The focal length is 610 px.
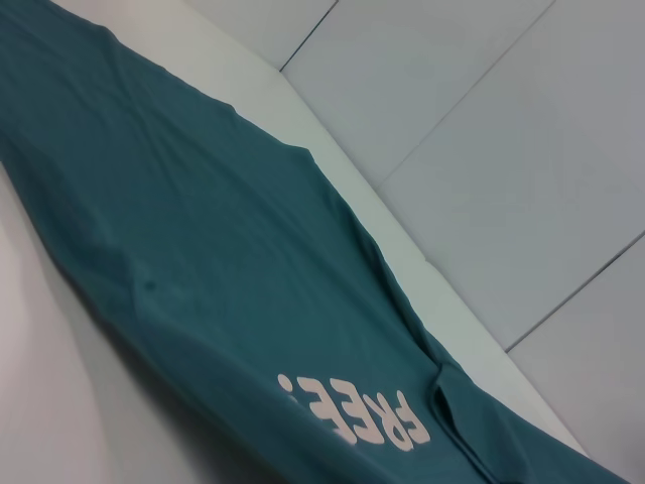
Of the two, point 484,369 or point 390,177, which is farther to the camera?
point 390,177

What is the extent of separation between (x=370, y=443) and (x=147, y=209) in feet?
0.75

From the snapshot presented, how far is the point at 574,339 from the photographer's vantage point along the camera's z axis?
35.47 inches

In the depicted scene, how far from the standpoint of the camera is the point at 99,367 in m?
0.30

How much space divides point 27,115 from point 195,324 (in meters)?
0.19

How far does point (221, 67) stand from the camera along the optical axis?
98.4 cm

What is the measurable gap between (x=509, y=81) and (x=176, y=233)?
787 millimetres

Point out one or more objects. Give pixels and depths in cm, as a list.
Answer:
- shirt (203,262): 44.5 cm

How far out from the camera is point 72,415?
0.879 feet

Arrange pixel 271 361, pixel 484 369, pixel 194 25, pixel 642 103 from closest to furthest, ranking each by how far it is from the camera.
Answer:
pixel 271 361
pixel 484 369
pixel 642 103
pixel 194 25

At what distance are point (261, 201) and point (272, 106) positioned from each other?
0.47m

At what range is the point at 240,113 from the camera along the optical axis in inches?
33.49

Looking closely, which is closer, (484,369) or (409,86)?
(484,369)

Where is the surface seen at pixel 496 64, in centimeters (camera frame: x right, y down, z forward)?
(31.2, -31.6, 107.3)

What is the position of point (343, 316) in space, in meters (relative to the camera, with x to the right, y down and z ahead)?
(0.024, 0.064, 0.556)

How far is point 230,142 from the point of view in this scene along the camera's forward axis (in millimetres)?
705

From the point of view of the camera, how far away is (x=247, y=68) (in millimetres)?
1130

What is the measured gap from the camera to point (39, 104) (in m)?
0.44
